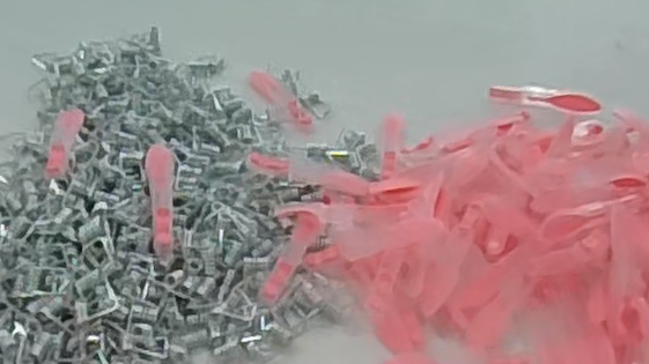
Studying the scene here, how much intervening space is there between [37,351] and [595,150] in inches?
13.38

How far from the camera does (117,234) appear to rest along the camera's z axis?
1.459ft

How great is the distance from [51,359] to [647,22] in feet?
2.01

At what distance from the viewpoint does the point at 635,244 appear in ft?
1.46

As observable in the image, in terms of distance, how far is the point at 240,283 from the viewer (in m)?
0.44

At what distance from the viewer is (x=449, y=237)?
45.1 cm

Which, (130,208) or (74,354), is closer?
(74,354)

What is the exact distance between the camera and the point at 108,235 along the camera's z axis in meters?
0.44

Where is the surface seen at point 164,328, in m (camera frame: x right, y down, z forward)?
(-0.080, 0.073, 0.414)

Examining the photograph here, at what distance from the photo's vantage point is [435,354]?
41.9 centimetres

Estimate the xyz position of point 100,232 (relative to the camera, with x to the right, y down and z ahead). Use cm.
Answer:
(-11.9, 2.7, 43.9)

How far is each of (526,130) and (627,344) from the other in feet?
0.54

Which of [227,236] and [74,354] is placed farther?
[227,236]

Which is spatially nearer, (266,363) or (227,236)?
(266,363)

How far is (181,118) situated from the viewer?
53.7 centimetres

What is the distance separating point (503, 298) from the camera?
43.5 cm

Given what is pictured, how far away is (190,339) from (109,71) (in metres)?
0.25

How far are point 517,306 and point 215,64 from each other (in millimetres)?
299

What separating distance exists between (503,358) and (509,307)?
0.107 ft

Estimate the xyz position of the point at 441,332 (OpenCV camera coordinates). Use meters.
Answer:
(0.060, 0.078, 0.424)

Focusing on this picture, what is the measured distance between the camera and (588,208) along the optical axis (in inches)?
17.56
